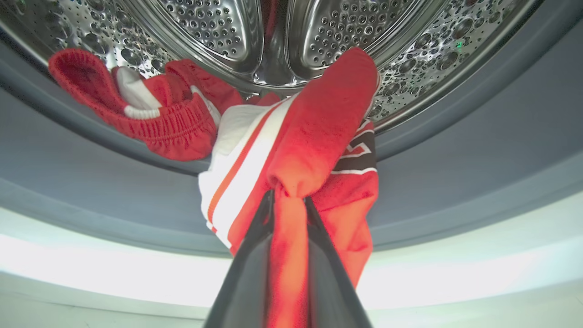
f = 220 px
Quick sanity check: the surface at <75, 260> more than 7 centimeters out from the camera? Return a boolean. true
